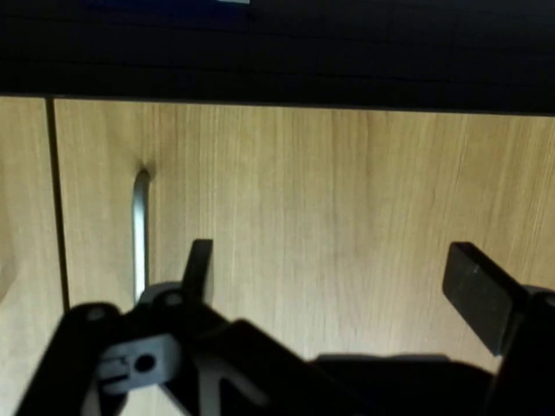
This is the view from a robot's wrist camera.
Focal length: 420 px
depth of the spot at (178, 357)
A) 11.2cm
B) 5.8cm
A)
I want the depth gap: how far behind the spot at (455, 281) is the short silver bar handle @ (140, 230)?
A) 9.6cm
B) 5.8cm
A)
How far away does the spot at (247, 241) sit from the point where this was shot?
A) 8.8cm
B) 16.3cm
C) 30.1cm
D) 55.6cm
C)
What's the z-distance of the spot at (62, 101) from the camera?
A) 37.2cm
B) 17.3cm
C) 25.4cm
D) 11.8cm
C)
What distance separates the spot at (192, 49) from the camera?
A) 52.0cm
B) 33.7cm
C) 80.0cm
D) 21.9cm
A)
Depth to the spot at (188, 208), please.
A) 52.6cm
B) 178.3cm
C) 28.6cm
D) 96.9cm
C)
